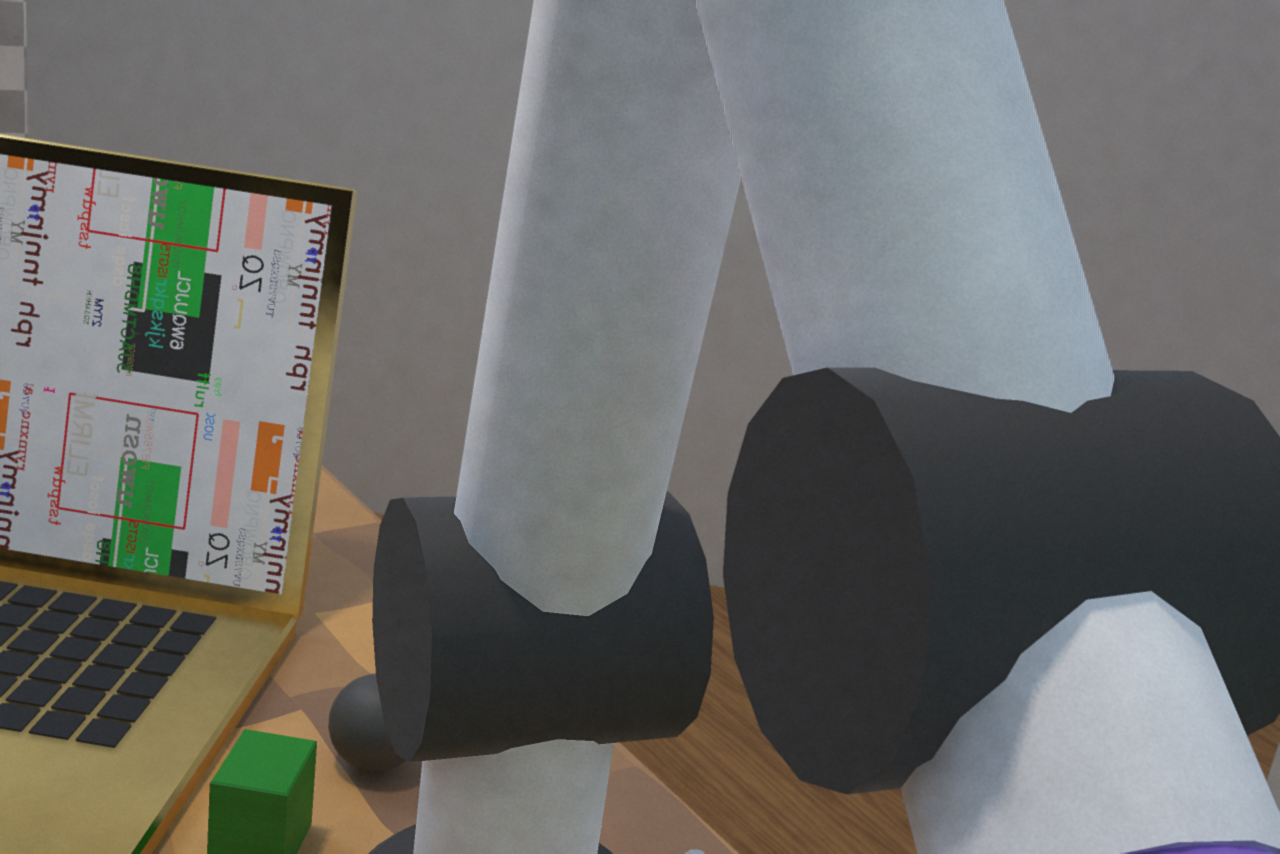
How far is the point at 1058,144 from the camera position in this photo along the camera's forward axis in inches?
97.46

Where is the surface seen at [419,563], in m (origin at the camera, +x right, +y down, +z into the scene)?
(-0.062, 0.039, 0.415)

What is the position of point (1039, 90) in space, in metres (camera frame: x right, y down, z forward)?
(0.668, -0.563, 2.454)

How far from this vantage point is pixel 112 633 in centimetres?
65.7

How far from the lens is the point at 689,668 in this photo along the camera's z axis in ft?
1.424

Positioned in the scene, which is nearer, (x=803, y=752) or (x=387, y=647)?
(x=803, y=752)

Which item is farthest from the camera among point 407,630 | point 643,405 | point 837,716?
point 407,630

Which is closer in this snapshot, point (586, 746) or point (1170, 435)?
point (1170, 435)

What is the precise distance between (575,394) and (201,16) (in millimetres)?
2570

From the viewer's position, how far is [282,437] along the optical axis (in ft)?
2.250

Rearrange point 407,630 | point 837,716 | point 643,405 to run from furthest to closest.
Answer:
point 407,630, point 643,405, point 837,716

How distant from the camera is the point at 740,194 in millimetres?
2612

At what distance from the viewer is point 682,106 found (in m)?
0.346

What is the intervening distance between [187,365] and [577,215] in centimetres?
38.0

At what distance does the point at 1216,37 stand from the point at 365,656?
83.53 inches

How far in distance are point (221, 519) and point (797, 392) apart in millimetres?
473

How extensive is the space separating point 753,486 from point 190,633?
1.448 feet

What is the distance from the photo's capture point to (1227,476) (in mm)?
267

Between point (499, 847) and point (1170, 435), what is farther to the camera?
point (499, 847)

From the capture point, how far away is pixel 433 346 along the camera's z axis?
9.270ft

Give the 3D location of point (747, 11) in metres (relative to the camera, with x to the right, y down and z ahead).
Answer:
(0.021, -0.081, 0.287)

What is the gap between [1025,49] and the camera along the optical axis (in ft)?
8.000

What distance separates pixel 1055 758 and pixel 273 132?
2.698 meters
